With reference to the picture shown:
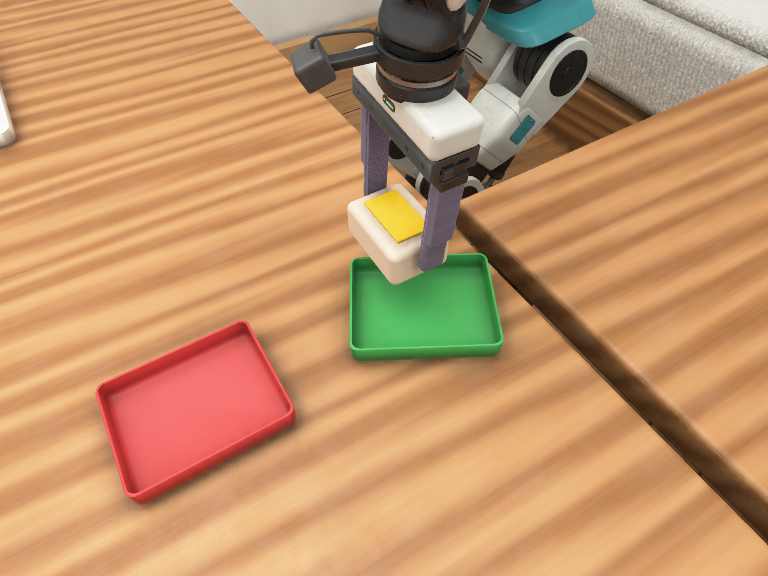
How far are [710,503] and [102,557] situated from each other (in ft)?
1.72

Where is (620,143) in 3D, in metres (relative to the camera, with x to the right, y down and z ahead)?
(0.352, -0.215, 0.809)

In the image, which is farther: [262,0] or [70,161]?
[262,0]

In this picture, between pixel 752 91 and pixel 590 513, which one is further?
pixel 752 91

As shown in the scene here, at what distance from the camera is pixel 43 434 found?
53.0 cm

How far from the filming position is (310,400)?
1.798 feet

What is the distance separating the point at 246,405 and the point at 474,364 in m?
0.24

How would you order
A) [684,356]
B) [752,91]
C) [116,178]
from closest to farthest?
[684,356]
[116,178]
[752,91]

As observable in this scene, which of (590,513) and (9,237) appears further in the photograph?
(9,237)

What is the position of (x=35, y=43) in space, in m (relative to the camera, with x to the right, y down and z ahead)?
(-0.668, -0.469, 1.042)

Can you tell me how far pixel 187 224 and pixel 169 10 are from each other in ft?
2.18

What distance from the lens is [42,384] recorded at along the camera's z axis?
56.5 centimetres

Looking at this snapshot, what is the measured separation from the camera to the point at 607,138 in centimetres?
81.7

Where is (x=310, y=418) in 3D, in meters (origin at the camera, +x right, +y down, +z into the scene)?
(-0.072, 0.129, 0.535)

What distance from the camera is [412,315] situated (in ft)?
2.00

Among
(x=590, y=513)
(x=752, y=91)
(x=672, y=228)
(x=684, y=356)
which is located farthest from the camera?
(x=752, y=91)

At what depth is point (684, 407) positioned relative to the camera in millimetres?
536

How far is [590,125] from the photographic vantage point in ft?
6.08

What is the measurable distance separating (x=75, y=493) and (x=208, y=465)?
12.3cm

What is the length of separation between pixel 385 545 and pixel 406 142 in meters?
0.34

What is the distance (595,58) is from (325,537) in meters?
1.77

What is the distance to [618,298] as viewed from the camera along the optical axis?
2.045ft

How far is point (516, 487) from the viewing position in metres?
0.49
